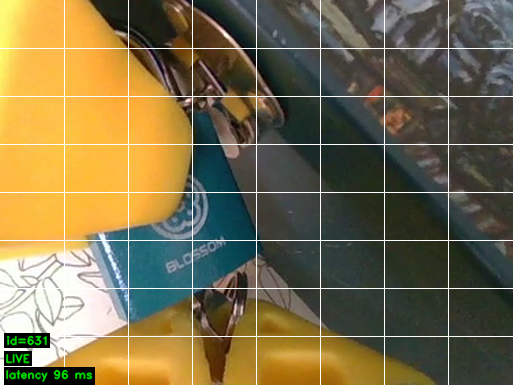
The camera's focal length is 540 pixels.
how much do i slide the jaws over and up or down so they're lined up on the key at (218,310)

0.0 centimetres right, 0.8 centimetres up

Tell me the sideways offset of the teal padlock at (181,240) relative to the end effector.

0.5 centimetres left

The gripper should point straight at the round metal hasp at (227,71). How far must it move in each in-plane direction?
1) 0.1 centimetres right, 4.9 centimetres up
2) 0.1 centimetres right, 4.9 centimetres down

1) 0.1 centimetres right, 4.9 centimetres up

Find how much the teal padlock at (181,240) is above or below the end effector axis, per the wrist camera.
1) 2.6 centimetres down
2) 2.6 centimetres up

2) 2.6 centimetres up

